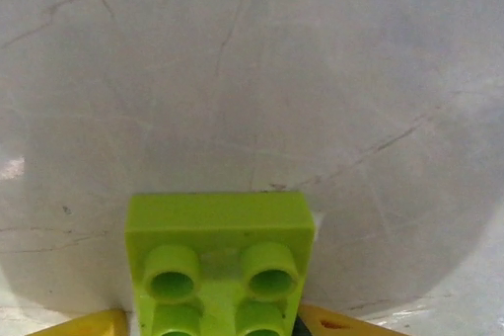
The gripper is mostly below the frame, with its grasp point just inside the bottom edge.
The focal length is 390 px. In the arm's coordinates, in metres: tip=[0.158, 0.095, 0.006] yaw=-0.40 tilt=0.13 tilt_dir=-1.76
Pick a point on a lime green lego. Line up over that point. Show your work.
Lime green lego: pixel (218, 278)
Spot straight below the gripper: (204, 327)
Gap right in the image ≈ 0.003 m
Gap up in the image ≈ 0.027 m
Image right, in the arm's axes = (cos(yaw), sin(yaw)) = (cos(-0.40), sin(-0.40)) = (0.921, -0.389)
Image up, in the arm's axes = (-sin(yaw), cos(yaw)) = (0.389, 0.921)
Move = gap right * image right + gap up * image up = 0.003 * (0.921, -0.389) + 0.027 * (0.389, 0.921) = (0.013, 0.024) m
New position = tip + move = (0.158, 0.095) + (0.013, 0.024) = (0.171, 0.119) m
Length of the move = sqrt(0.013^2 + 0.024^2) = 0.027 m
Lined up before the move (within 0.02 m)? 0.027 >= 0.02, so no
